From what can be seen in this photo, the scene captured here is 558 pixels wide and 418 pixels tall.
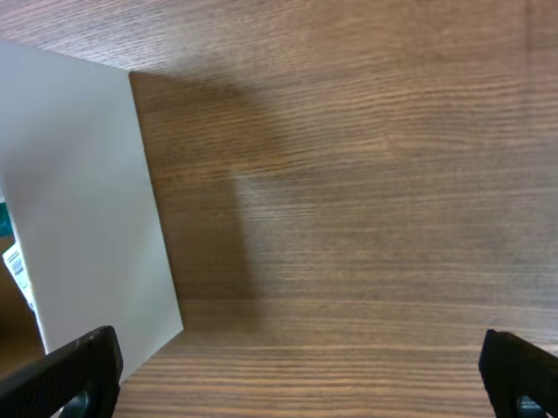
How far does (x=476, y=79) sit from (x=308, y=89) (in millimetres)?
94

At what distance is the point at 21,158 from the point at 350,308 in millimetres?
194

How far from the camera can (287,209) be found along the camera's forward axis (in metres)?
0.242

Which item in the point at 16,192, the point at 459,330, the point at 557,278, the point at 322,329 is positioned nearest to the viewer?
the point at 16,192

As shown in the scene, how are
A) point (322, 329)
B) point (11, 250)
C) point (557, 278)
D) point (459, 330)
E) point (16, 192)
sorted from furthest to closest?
1. point (11, 250)
2. point (322, 329)
3. point (459, 330)
4. point (557, 278)
5. point (16, 192)

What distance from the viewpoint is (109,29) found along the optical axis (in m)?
0.260

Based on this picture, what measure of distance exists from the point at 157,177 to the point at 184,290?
0.272 ft

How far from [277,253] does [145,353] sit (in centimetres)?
10.1

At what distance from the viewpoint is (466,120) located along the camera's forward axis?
7.88 inches

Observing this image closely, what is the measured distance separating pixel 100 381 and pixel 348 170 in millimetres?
172

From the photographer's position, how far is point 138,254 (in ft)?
0.805

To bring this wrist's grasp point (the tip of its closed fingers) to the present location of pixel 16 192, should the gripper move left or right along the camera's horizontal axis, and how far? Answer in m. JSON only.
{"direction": "left", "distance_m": 0.123}

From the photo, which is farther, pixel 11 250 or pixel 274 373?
pixel 11 250

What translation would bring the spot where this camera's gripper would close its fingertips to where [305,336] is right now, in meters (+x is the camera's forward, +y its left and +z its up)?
(0.159, -0.010, -0.051)

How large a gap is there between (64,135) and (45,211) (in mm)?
43

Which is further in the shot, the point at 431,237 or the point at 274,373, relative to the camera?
the point at 274,373

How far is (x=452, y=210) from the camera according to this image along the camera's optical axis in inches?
8.29

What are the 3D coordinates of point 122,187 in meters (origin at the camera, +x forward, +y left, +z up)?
(0.239, 0.095, 0.013)

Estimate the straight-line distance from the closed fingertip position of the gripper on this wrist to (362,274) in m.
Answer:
0.146

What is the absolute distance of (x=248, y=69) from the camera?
0.769 feet

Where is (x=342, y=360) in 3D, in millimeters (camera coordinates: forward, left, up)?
(248, -43, -101)

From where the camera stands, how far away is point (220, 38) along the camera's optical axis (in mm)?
237

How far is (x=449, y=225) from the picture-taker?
212 millimetres

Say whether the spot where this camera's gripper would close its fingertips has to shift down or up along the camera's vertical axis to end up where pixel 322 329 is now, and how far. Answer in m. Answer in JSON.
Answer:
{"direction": "down", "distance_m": 0.045}

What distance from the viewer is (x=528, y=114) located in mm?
190

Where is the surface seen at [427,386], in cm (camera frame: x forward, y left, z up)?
(23.3, -9.5, -11.4)

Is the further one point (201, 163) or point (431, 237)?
point (201, 163)
